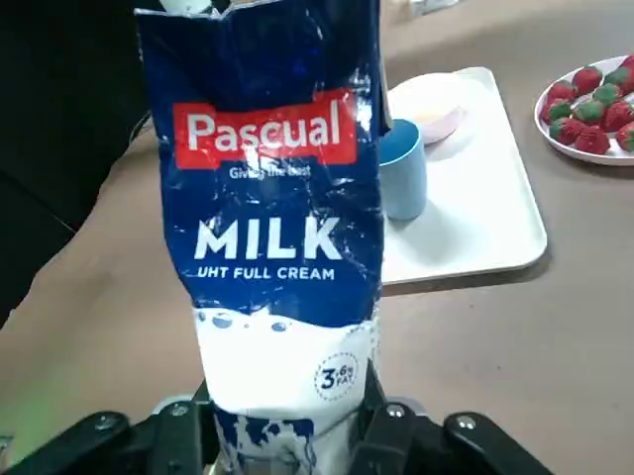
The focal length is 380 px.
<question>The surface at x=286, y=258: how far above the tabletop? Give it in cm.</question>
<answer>approx. 29.1 cm</answer>
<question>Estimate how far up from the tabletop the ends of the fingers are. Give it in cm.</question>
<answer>approx. 22.3 cm</answer>
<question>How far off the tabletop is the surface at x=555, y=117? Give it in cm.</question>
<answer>approx. 2.2 cm</answer>
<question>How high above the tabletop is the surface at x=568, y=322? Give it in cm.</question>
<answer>approx. 0.0 cm</answer>
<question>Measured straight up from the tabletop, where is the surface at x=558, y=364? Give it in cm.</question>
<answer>approx. 0.0 cm</answer>
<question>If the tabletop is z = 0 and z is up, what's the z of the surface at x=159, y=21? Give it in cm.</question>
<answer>approx. 34.4 cm</answer>
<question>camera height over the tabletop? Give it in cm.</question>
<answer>approx. 36.3 cm</answer>
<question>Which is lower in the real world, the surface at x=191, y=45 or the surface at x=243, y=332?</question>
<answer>the surface at x=243, y=332</answer>
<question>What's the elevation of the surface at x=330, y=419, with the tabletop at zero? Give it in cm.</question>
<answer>approx. 25.6 cm</answer>
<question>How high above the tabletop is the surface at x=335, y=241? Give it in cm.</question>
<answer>approx. 28.9 cm</answer>
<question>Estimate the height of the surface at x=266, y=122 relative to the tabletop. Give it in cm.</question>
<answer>approx. 31.5 cm</answer>
